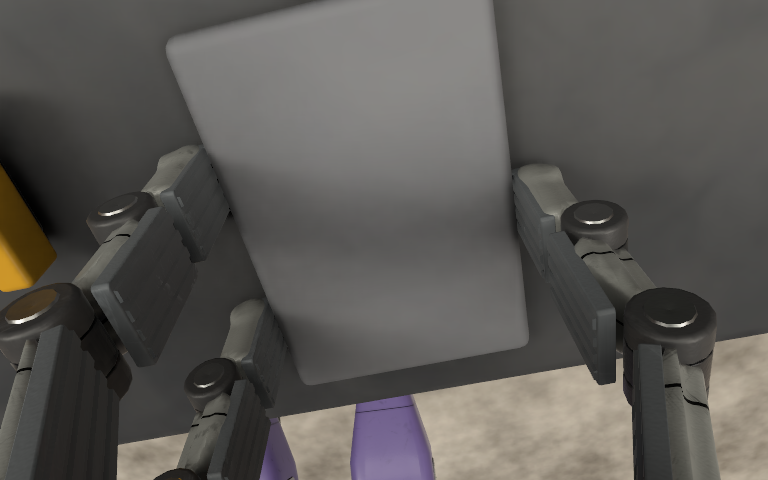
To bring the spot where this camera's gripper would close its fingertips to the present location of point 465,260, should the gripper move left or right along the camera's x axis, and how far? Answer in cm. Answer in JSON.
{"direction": "right", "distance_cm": 2.5}

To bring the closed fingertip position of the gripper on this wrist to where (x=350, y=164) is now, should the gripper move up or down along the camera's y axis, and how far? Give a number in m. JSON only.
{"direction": "up", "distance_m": 0.025}

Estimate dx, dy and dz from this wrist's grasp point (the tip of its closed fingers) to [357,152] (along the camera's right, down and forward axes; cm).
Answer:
(-0.6, -2.8, -0.7)

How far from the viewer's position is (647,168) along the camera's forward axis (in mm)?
161

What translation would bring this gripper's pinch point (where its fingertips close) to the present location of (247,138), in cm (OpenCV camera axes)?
(-3.5, -3.1, -1.0)

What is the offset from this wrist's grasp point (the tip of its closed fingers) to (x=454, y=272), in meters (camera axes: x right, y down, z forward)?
(0.022, 0.005, 0.014)

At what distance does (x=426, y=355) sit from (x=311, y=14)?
0.366ft

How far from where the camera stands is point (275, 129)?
0.144 meters

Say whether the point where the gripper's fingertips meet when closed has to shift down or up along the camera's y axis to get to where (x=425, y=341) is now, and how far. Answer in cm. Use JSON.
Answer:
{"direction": "down", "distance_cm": 2.9}

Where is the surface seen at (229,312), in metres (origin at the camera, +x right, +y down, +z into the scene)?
(-0.051, 0.024, 0.184)

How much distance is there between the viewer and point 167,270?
11.9 centimetres

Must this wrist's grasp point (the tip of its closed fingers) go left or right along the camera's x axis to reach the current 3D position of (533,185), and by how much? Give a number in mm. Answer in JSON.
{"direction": "right", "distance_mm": 40}

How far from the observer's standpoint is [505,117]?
147 millimetres

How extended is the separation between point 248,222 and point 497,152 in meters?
0.072

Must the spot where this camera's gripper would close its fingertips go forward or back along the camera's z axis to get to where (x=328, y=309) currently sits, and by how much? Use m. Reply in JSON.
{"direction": "forward", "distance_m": 0.020}

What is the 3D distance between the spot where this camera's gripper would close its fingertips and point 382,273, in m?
0.015

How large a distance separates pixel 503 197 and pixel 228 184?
7.6 centimetres

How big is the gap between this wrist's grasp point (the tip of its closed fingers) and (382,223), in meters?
0.011

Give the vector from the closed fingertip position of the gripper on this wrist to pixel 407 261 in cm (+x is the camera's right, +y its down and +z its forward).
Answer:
(0.8, 0.2, 1.2)

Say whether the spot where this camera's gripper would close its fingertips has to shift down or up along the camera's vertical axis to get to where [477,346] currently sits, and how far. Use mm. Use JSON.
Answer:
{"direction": "down", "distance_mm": 31}
